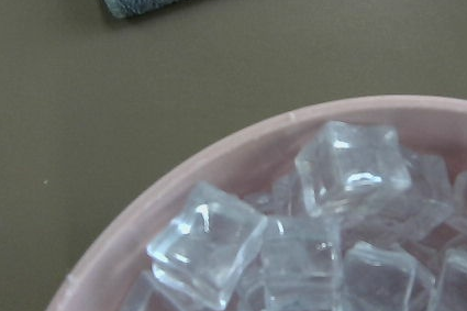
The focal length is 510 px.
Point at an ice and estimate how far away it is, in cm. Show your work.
Position in the image: (202, 252)
Endpoints: (170, 222), (244, 266)
Apparent size = sqrt((244 - 170)^2 + (266 - 222)^2) = 86 px
Physical size: about 2.6 cm
Distance = focal length * physical size / apparent size = 510 * 2.6 / 86 = 15.4 cm
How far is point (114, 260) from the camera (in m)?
0.132
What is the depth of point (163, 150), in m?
0.233
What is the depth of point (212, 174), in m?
0.138
